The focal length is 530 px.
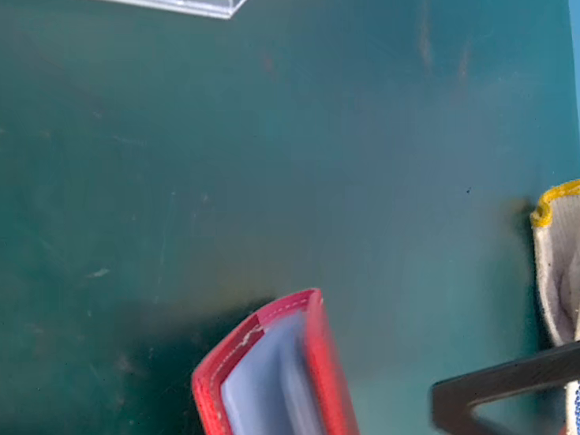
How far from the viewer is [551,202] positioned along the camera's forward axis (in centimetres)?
38.2

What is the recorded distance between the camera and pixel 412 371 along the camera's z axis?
0.770ft

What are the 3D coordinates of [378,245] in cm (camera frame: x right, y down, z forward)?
(3.7, 1.3, 22.9)

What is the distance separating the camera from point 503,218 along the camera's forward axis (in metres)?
0.35

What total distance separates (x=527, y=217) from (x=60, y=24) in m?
0.33

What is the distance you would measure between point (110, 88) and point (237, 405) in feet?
0.27

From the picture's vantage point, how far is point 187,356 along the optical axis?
5.68 inches

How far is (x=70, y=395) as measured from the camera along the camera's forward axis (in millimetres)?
118

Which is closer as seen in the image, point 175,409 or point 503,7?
point 175,409

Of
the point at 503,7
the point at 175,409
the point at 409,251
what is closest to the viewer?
the point at 175,409

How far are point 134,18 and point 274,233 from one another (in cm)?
7.0

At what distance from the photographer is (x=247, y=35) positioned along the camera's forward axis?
0.618ft

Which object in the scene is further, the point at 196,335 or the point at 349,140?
the point at 349,140

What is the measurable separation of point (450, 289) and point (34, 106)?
0.701ft

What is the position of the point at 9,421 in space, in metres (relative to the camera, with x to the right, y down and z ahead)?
(-0.060, 0.041, 0.107)

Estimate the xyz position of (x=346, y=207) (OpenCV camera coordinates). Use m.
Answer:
(0.022, -0.002, 0.216)

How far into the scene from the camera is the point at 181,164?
0.16 meters

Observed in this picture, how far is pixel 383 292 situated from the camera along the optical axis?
226 mm

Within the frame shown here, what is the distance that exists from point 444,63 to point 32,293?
0.26 metres

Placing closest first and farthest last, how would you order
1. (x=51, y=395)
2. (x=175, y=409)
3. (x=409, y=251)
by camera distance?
(x=51, y=395), (x=175, y=409), (x=409, y=251)

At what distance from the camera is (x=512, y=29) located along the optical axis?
16.06 inches

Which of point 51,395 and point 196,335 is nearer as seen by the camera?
point 51,395

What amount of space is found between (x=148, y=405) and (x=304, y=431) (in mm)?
42
